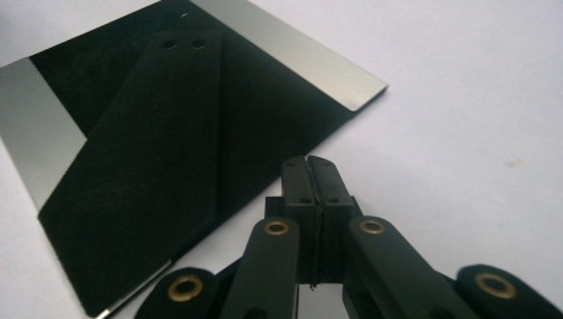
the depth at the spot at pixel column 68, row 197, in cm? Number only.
10.4

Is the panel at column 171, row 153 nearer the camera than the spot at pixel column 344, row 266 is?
no

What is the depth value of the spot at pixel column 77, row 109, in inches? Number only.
5.3

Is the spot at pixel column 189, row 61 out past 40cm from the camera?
no

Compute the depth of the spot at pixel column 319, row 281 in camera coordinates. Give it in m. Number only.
0.077

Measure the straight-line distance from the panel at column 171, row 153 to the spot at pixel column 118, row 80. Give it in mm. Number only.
76

